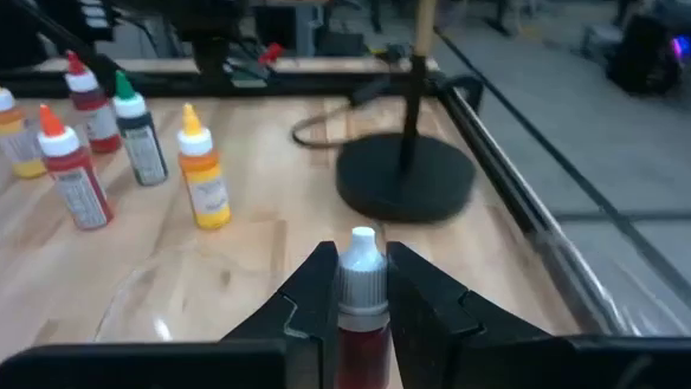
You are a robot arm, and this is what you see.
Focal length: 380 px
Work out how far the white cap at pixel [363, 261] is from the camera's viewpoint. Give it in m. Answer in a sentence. Measured from the camera, the white cap at pixel [363, 261] is 0.100 metres away.
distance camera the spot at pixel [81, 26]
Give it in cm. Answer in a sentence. Looking through the camera, the spot at pixel [81, 26] is about 150.5 centimetres away.
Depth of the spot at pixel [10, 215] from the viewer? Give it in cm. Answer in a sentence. The range from the camera to the spot at pixel [10, 215] is 37.1 centimetres.
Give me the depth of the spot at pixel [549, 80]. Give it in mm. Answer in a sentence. The spot at pixel [549, 80] is at a depth of 3017 millimetres.
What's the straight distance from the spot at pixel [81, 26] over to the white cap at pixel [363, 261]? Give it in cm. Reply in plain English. Straight-line distance, the spot at pixel [81, 26] to the white cap at pixel [363, 261]: 189.8 centimetres.
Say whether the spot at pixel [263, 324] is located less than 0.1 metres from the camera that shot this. Yes.
